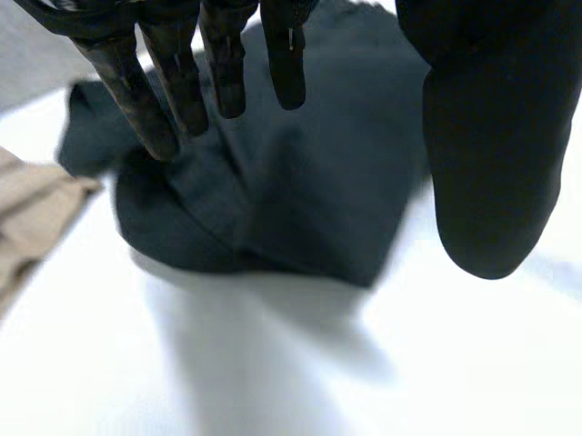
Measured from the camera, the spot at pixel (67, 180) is 12 in away.
